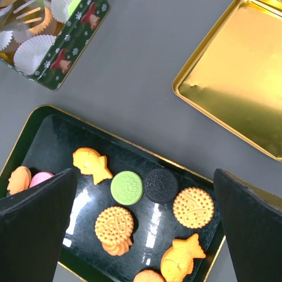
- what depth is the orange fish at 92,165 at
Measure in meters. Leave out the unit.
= 0.31
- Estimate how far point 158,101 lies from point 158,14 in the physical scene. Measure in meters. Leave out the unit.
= 0.14
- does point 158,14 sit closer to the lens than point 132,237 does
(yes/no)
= no
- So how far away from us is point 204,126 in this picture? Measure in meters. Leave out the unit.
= 0.30
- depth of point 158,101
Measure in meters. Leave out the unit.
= 0.32
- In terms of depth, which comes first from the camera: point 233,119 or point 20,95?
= point 233,119
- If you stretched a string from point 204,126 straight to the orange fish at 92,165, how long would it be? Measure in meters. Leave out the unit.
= 0.16
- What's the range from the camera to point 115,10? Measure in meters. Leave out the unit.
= 0.36
